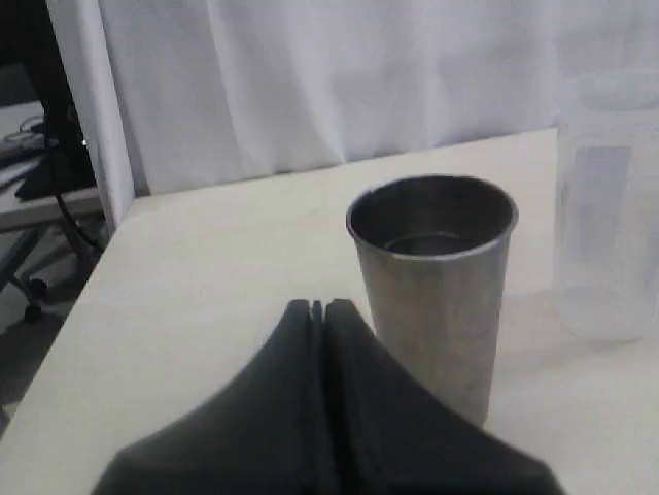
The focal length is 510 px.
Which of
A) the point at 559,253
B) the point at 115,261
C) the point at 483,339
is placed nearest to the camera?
the point at 483,339

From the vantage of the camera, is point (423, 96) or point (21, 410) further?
point (423, 96)

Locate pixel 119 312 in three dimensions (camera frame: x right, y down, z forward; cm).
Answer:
(-19.5, 8.3, 47.9)

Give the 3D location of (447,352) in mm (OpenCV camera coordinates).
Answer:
(64, 68, 271)

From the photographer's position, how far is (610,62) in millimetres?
658

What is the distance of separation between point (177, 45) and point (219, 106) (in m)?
0.084

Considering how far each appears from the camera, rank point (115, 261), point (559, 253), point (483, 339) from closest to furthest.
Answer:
point (483, 339)
point (559, 253)
point (115, 261)

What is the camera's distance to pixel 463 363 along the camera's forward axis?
0.280 meters

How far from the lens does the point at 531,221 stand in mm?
503

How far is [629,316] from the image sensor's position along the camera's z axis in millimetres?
355

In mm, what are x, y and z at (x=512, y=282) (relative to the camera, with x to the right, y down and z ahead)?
(155, 48, 428)

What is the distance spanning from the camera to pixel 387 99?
657 millimetres

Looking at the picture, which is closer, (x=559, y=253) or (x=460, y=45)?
(x=559, y=253)

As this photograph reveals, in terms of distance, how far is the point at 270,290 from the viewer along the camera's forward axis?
0.473m

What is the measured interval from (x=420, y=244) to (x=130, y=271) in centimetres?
35.0

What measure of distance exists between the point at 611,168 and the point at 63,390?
1.374 ft

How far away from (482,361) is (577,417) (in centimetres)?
7.6

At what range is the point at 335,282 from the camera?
1.533 feet

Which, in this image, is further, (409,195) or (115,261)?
(115,261)

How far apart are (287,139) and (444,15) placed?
9.60 inches

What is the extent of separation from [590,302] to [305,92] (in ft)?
1.366

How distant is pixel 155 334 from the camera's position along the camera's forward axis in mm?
443

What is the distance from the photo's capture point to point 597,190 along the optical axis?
312 millimetres
